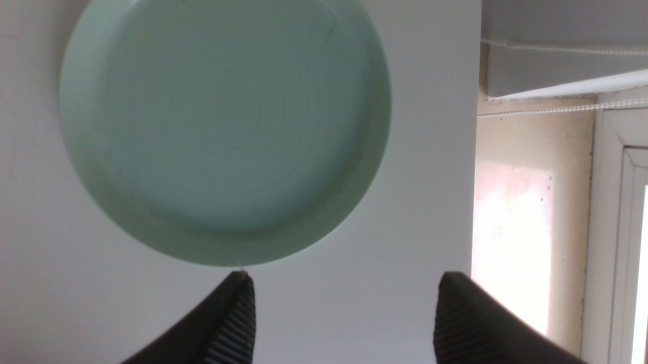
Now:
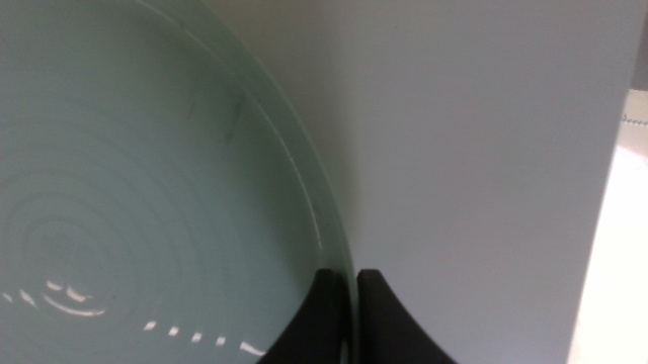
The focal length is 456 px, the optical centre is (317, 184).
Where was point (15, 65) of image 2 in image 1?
[214, 26]
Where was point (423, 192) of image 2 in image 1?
[404, 83]
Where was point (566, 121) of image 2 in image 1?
[460, 48]
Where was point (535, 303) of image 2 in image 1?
[456, 134]
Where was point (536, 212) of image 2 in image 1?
[452, 89]
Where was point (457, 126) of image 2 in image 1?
[417, 52]
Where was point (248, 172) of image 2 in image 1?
[326, 75]
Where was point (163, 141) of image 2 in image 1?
[287, 61]
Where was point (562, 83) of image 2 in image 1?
[456, 32]
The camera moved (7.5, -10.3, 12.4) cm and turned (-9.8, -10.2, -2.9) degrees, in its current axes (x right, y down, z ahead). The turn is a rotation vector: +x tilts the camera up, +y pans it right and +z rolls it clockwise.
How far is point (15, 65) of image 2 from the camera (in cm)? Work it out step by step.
In image 1: (214, 26)
Lens distortion: small
With the camera's turn undone = (214, 26) rotated by (9.8, 10.2, 2.9) degrees = (303, -66)
Parallax in x = 303 - 15 = 288 px
Pixels from centre = 303 - 317 = -14 px
Depth = (focal length * move right - pixels from centre * move ahead) / parallax = (456 * 7.5 - (-14) * 12.4) / 288 = (3420 - (-173.6)) / 288 = 3593.6 / 288 = 12.5 cm
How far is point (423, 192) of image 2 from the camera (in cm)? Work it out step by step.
In image 1: (404, 83)
Lens distortion: small
With the camera's turn undone = (404, 83) rotated by (9.8, 10.2, 2.9) degrees = (508, -4)
Parallax in y = -4 - 192 = -196 px
Pixels from centre = -4 - 184 = -188 px
Depth = (focal length * move down - pixels from centre * move ahead) / parallax = (456 * (-10.3) - (-188) * 12.4) / (-196) = (-4696.8 - (-2331.2)) / (-196) = -2365.6 / (-196) = 12.1 cm
